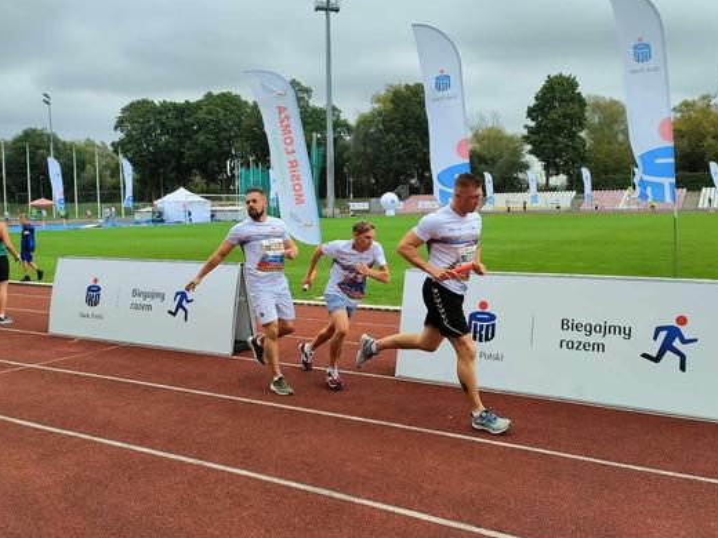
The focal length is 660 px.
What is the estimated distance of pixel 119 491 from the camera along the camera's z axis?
14.3 ft

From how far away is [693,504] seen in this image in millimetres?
4208

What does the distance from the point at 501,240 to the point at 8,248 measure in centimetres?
1997

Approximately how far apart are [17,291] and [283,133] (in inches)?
312

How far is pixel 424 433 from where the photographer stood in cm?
550

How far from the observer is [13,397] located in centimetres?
660

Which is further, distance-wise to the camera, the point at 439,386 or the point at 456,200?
the point at 439,386

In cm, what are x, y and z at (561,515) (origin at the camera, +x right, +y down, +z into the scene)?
(121, 148, 403)

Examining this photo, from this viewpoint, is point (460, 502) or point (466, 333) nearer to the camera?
point (460, 502)

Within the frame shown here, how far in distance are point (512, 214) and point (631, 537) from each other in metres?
65.4

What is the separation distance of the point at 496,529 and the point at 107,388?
4663 mm

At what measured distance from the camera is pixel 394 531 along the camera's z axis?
3818 millimetres

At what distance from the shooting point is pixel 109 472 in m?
4.70

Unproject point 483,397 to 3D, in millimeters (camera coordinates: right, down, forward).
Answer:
(1220, 1260, 6518)

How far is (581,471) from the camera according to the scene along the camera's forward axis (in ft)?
15.5

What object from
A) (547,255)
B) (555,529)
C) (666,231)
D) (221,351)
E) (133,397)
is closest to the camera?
(555,529)

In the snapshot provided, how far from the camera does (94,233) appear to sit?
41302 mm

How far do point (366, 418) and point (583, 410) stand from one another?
1.99 m

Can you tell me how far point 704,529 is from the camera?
3885 mm

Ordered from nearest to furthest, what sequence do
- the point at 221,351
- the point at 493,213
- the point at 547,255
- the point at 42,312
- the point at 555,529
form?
the point at 555,529
the point at 221,351
the point at 42,312
the point at 547,255
the point at 493,213

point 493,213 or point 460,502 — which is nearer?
point 460,502

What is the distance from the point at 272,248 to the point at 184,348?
2.79m

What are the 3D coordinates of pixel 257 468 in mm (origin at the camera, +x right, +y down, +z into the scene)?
(-726, 1424, 4742)
